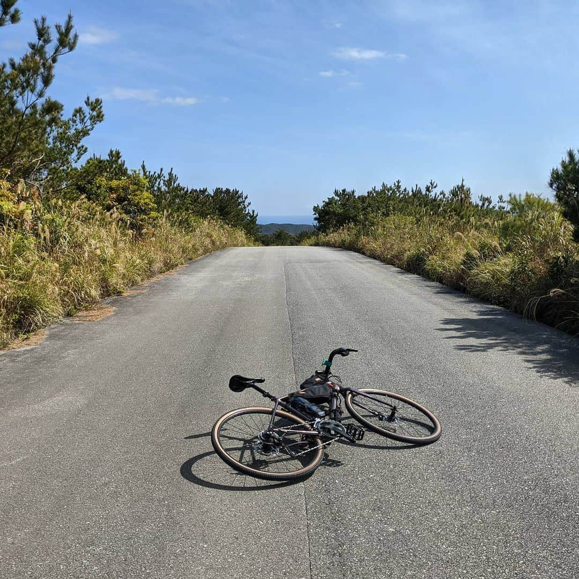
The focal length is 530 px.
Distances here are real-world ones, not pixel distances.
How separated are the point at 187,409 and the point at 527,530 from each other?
9.40 feet

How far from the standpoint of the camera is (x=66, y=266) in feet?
32.4

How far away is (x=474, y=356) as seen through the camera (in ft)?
21.4

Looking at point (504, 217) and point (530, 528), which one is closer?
point (530, 528)

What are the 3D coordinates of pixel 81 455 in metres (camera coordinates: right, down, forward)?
(-1.51, 1.21, 3.82)

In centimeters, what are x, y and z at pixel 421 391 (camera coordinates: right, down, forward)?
(130, 100, 518)

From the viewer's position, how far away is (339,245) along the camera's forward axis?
3209 cm

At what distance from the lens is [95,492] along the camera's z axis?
331cm

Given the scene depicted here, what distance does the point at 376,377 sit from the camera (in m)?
5.57

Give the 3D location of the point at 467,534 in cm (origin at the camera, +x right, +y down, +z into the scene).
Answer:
(97, 134, 288)

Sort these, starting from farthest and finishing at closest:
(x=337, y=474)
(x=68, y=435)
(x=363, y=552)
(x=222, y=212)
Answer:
1. (x=222, y=212)
2. (x=68, y=435)
3. (x=337, y=474)
4. (x=363, y=552)

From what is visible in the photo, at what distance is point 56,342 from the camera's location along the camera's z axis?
7168 mm

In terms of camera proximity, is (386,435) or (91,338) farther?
(91,338)

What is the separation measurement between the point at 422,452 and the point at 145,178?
15.9 m

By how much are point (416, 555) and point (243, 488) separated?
1.18 m

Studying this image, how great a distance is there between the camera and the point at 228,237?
32.4 metres

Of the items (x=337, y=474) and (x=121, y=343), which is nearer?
(x=337, y=474)

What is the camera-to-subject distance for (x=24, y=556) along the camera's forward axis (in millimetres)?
2691

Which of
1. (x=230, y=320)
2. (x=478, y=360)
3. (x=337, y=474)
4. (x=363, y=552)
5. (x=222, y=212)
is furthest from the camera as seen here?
(x=222, y=212)

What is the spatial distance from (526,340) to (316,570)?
19.1 feet

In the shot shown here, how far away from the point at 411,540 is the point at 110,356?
4.70 metres

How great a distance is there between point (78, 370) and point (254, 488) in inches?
132

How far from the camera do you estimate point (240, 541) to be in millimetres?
2814
